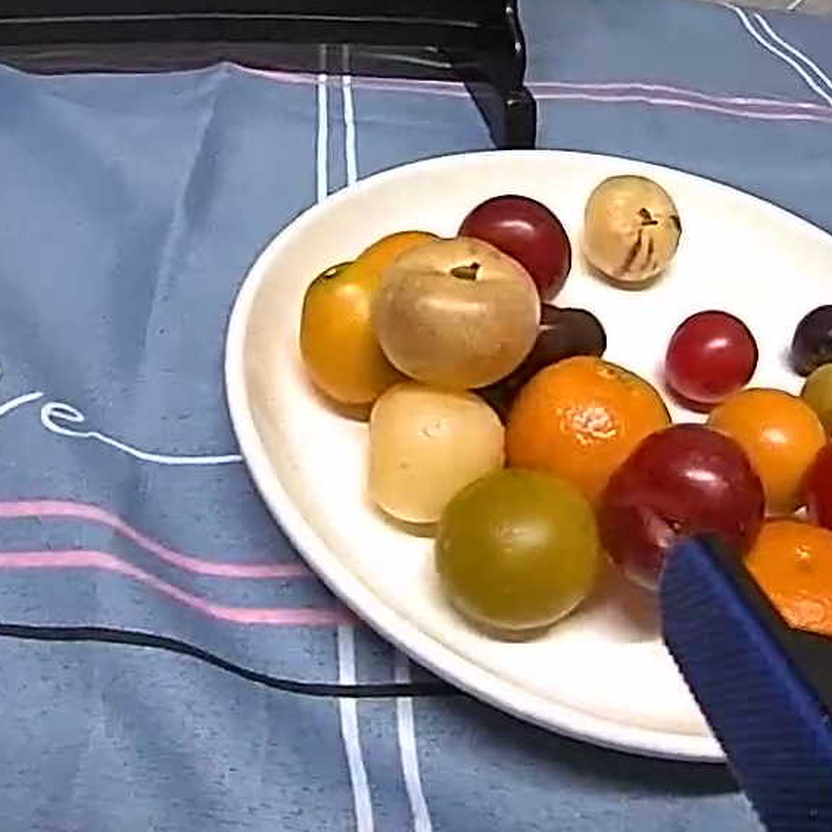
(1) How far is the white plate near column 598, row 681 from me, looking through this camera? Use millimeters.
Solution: around 195mm
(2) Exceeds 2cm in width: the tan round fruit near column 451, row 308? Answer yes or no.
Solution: yes
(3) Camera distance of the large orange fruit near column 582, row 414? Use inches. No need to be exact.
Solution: around 9in
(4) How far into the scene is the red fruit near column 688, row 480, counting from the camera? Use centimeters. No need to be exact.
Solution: around 18cm
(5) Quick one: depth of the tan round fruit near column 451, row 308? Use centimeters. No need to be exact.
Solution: around 22cm
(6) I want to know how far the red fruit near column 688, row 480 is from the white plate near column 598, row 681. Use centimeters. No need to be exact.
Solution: around 6cm
